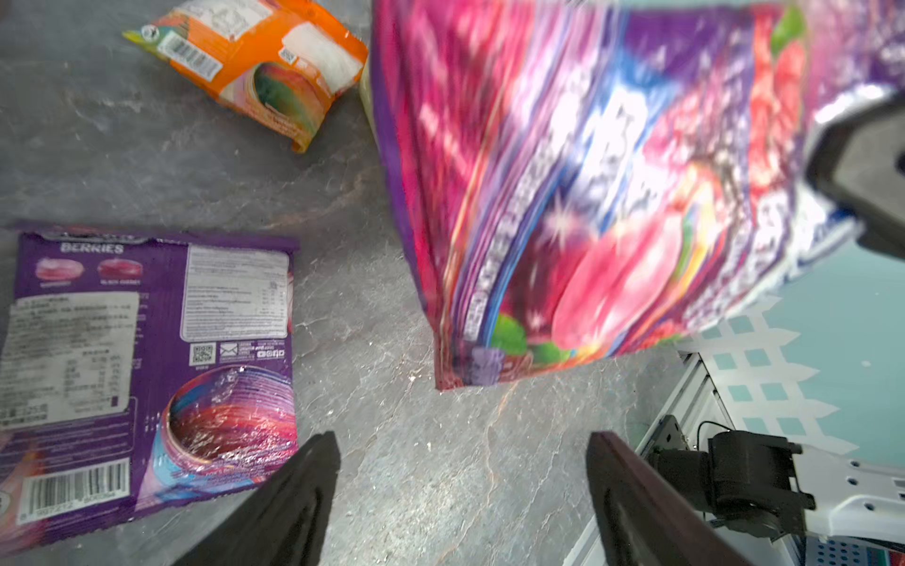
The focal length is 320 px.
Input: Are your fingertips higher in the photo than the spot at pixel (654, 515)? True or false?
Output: True.
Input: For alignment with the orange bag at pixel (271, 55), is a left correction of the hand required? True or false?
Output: true
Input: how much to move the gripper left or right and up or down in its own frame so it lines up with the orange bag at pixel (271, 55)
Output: Left by 15.9 centimeters and up by 12.2 centimeters.
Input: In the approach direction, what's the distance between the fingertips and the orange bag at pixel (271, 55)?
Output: Approximately 25.9 centimeters.
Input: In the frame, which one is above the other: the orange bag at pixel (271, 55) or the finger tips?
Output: The orange bag at pixel (271, 55).
